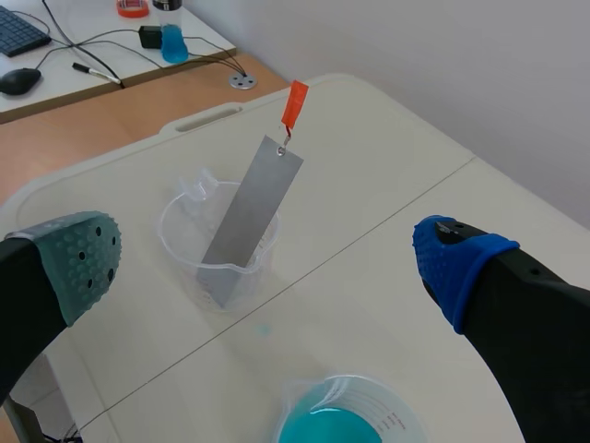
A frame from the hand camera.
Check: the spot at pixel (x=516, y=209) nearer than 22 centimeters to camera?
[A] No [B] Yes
[A]

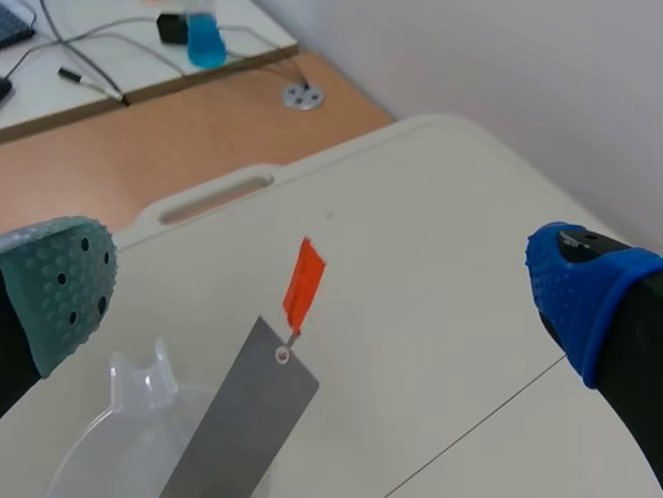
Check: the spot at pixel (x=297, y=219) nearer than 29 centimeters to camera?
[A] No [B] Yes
[A]

